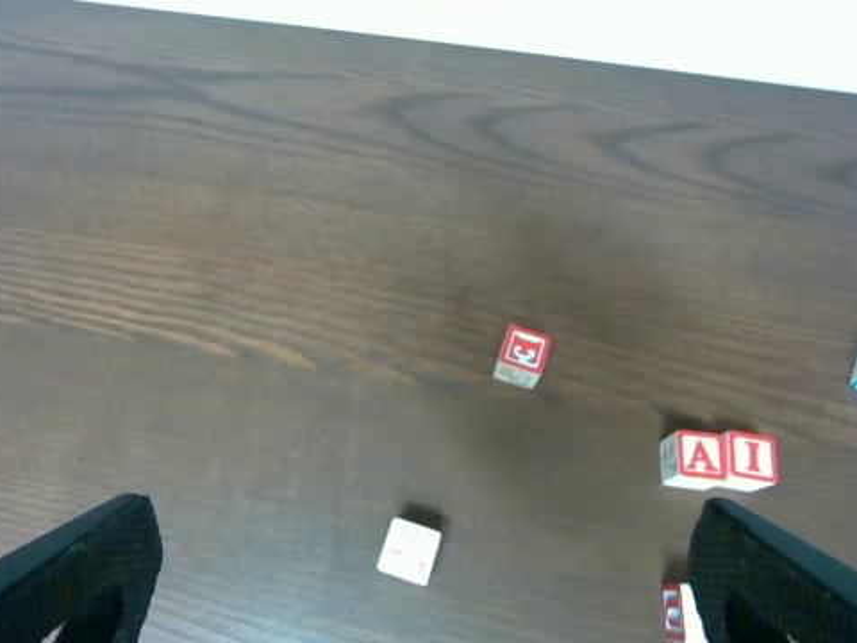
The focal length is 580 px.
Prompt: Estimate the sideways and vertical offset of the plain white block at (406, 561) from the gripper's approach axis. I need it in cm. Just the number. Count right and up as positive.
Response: [-0.8, -20.0]

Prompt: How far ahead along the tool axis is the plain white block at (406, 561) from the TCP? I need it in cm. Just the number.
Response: 16.9

